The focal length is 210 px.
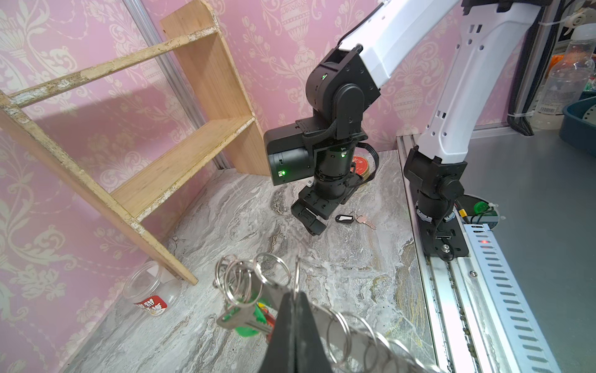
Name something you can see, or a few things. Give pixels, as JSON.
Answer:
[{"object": "green tag", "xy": [246, 331]}, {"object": "red tag", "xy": [269, 315]}, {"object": "keyring", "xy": [296, 274]}]

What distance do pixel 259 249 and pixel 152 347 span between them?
0.896ft

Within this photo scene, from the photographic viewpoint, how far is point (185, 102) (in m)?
0.791

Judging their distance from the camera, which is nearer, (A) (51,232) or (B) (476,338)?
(B) (476,338)

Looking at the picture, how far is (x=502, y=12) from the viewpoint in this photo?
23.8 cm

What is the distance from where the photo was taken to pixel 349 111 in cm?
23.4

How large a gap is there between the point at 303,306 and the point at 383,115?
27.31 inches

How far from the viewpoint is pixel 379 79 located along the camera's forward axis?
9.26 inches

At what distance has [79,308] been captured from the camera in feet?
1.636

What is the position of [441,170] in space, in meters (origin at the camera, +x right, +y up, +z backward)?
(0.238, 0.019, -0.341)

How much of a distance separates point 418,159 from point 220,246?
1.667ft

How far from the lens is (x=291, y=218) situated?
0.569 meters

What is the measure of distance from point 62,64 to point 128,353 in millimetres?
628

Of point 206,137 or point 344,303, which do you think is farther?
point 206,137

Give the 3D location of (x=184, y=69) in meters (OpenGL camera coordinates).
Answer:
(-0.329, 0.313, -0.617)

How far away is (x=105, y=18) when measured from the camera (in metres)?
0.575

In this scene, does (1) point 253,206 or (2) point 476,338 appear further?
(1) point 253,206

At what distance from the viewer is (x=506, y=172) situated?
0.471m
